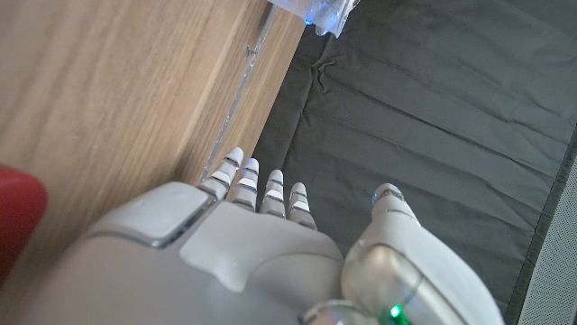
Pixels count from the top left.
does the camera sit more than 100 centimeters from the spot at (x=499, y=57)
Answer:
No
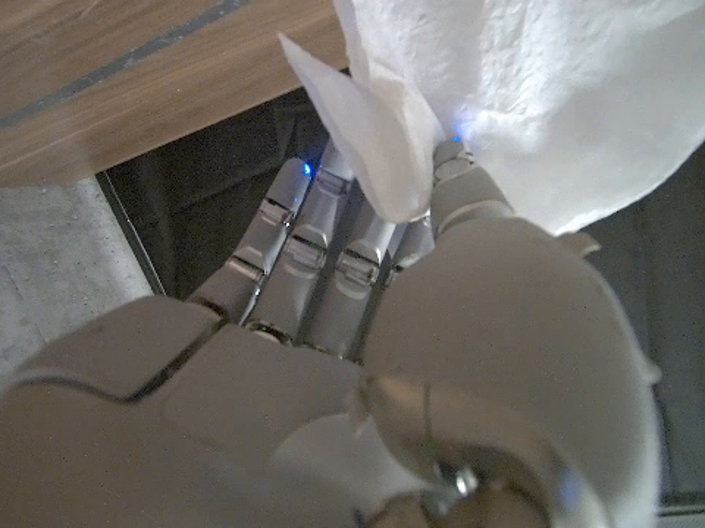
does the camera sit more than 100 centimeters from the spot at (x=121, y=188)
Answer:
No
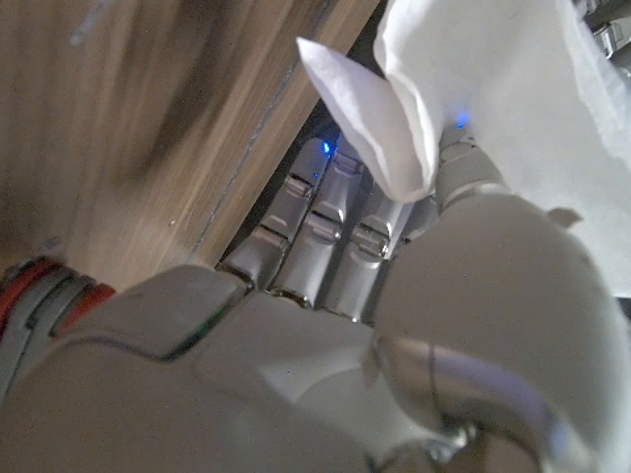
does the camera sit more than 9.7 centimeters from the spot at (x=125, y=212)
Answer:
Yes
